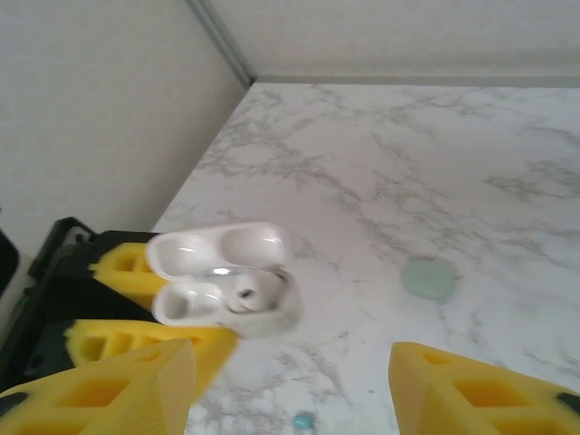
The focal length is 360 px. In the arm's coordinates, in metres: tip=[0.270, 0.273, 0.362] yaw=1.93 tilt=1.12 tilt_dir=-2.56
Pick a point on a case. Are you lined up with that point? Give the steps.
Case: pixel (227, 282)
Where the gripper would land if it went straight down: (442, 434)
Gap right in the picture ~ -0.041 m
Gap up in the picture ~ 0.037 m
Picture right, in the arm's axes = (cos(yaw), sin(yaw)) = (cos(1.93), sin(1.93)) = (-0.352, 0.936)
Picture up, in the arm's axes = (-sin(yaw), cos(yaw)) = (-0.936, -0.352)
Move = gap right * picture right + gap up * picture up = -0.041 * (-0.352, 0.936) + 0.037 * (-0.936, -0.352) = (-0.020, -0.051) m
Target = tip + move = (0.270, 0.273) + (-0.020, -0.051) = (0.250, 0.222) m
Distance to move = sqrt((-0.020)**2 + (-0.051)**2) = 0.055 m
Lined up (within 0.02 m)? 0.055 >= 0.02, so no
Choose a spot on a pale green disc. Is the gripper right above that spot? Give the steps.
Pale green disc: pixel (428, 278)
Where the gripper would land if it went straight down: (442, 434)
Gap right in the picture ~ 0.021 m (measured parallel to the ground, though from here the point appears left of the landing spot)
Gap up in the picture ~ 0.164 m
Picture right, in the arm's axes = (cos(yaw), sin(yaw)) = (cos(1.93), sin(1.93)) = (-0.352, 0.936)
Picture up, in the arm's axes = (-sin(yaw), cos(yaw)) = (-0.936, -0.352)
Move = gap right * picture right + gap up * picture up = 0.021 * (-0.352, 0.936) + 0.164 * (-0.936, -0.352) = (-0.161, -0.038) m
Target = tip + move = (0.270, 0.273) + (-0.161, -0.038) = (0.109, 0.235) m
Distance to move = sqrt((-0.161)**2 + (-0.038)**2) = 0.165 m
Lined up (within 0.02 m)? 0.165 >= 0.02, so no
